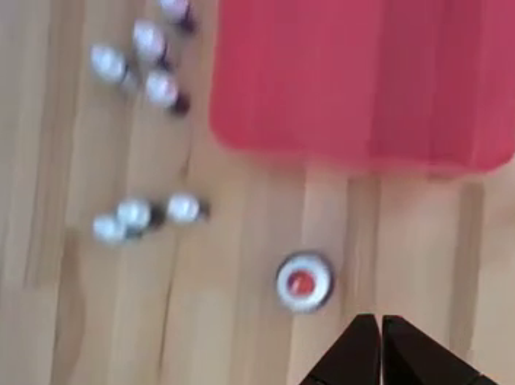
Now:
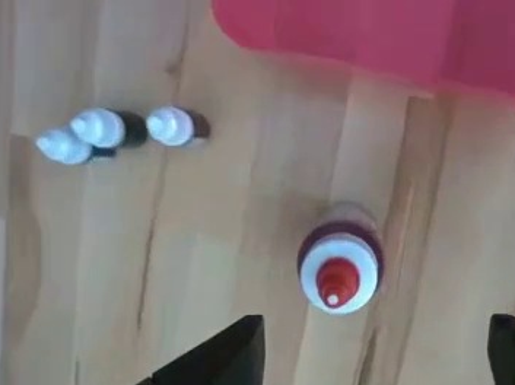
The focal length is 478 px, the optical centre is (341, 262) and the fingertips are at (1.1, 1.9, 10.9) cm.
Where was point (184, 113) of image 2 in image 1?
[193, 198]
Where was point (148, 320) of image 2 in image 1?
[167, 359]
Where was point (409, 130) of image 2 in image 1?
[351, 200]
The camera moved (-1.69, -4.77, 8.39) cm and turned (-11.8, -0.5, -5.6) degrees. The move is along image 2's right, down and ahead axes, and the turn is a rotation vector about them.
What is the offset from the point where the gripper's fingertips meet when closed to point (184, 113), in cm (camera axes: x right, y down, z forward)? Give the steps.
In image 1: (193, 198)
Lens distortion: small
Corrected for the turn = (193, 198) rotated by (11.8, 0.5, 5.6) degrees = (202, 79)
Parallax in y = 79 − 113 = -34 px
Pixels from centre = 79 − 262 = -183 px
Depth = (focal length × move down − pixels from centre × move ahead) / parallax = (478 × (-4.77) − (-183) × 8.39) / (-34) = (-2280.06 − (-1535.37)) / (-34) = -744.69 / (-34) = 21.9 cm
Right of the camera = (x − centre x) × depth / focal length = (184 − 341) × 21.9 / 478 = -7.2 cm
Down from the camera = (y − centre y) × depth / focal length = (113 − 262) × 21.9 / 478 = -6.8 cm
From the fingertips = (right, down, depth) − fingertips = (-7.2, -6.8, 21.9) − (1.1, 1.9, 10.9) = (-8.3, -8.7, 11.0) cm
Would the fingertips close on that exact spot? no
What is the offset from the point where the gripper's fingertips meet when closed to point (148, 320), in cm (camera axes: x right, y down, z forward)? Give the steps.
In image 1: (167, 359)
Lens distortion: small
Corrected for the turn = (167, 359) rotated by (11.8, 0.5, 5.6) degrees = (171, 242)
Parallax in y = 242 − 320 = -78 px
Pixels from centre = 242 − 262 = -20 px
Depth = (focal length × move down − pixels from centre × move ahead) / parallax = (478 × (-4.77) − (-20) × 8.39) / (-78) = (-2280.06 − (-167.8)) / (-78) = -2112.26 / (-78) = 27.1 cm
Right of the camera ≈ -11.1 cm
Down from the camera ≈ 3.3 cm
From the fingertips = (right, down, depth) − fingertips = (-11.1, 3.3, 27.1) − (1.1, 1.9, 10.9) = (-12.2, 1.4, 16.2) cm
Would the fingertips close on that exact spot? no
